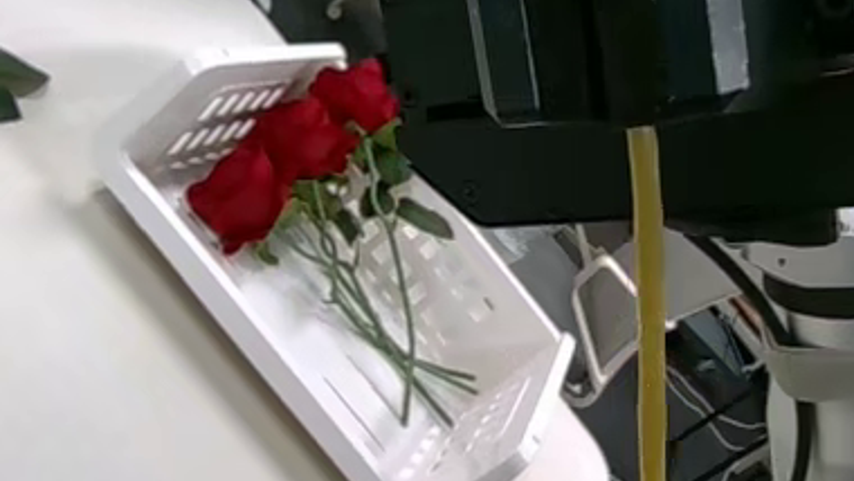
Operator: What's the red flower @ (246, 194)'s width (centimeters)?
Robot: From the image, the width of the red flower @ (246, 194) is estimated at 6.3 cm.
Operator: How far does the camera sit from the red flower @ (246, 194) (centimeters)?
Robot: The red flower @ (246, 194) appears at a camera distance of 65.8 cm.
